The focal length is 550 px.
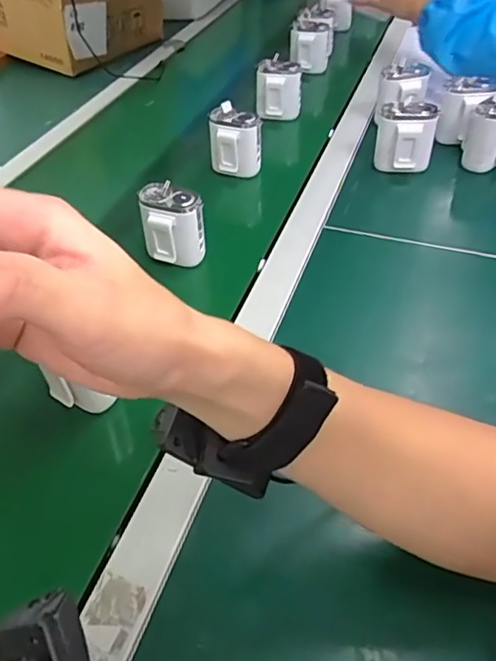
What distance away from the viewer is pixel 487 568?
343mm

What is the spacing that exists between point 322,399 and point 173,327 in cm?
8.4

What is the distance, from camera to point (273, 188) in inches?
35.71

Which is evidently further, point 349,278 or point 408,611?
point 349,278

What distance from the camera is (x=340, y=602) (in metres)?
0.39

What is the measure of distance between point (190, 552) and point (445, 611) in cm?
16.2

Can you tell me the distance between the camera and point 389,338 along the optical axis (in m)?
0.62

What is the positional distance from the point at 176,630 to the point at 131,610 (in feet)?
0.10

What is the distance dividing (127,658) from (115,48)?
41.91 inches

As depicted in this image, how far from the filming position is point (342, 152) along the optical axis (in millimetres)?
793

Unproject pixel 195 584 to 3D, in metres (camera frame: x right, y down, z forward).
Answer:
(-0.037, 0.163, 0.383)

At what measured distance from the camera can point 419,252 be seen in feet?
2.04

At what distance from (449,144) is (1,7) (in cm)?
91.0

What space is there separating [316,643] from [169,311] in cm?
25.8

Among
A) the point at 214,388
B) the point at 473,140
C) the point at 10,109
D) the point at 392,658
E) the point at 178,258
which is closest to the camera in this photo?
the point at 214,388

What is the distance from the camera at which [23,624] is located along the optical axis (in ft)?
0.67

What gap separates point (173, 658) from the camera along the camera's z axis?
0.35 metres

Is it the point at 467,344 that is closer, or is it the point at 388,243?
the point at 467,344

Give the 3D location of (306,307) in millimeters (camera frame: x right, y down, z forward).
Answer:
(62, -30, 633)

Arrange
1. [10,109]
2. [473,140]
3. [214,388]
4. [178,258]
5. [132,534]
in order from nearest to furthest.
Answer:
[214,388] → [132,534] → [178,258] → [473,140] → [10,109]

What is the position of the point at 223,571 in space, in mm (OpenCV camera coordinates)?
(-19, 158, 392)

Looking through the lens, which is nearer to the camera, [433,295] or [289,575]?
[289,575]

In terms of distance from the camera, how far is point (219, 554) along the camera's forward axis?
39.8 centimetres
